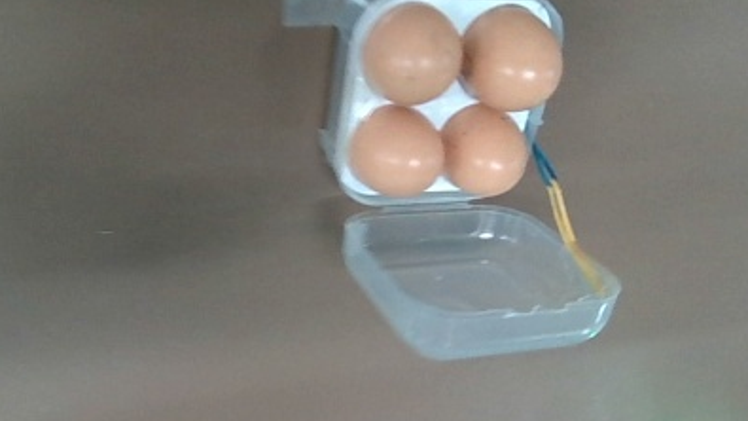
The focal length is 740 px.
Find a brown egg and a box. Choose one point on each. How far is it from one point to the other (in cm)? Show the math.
Brown egg: pixel (411, 54), depth ≈ 30.9 cm
Box: pixel (343, 118), depth ≈ 33.9 cm
Difference across the image ≈ 3.3 cm
Depth difference = 33.9 − 30.9 = 3.0 cm
Distance = √(difference across the image² + depth difference²) = √(3.3² + 3.0²) = 4.5 cm
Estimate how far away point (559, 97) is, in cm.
40.0
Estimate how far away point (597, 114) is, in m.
0.414
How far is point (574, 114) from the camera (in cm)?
40.9
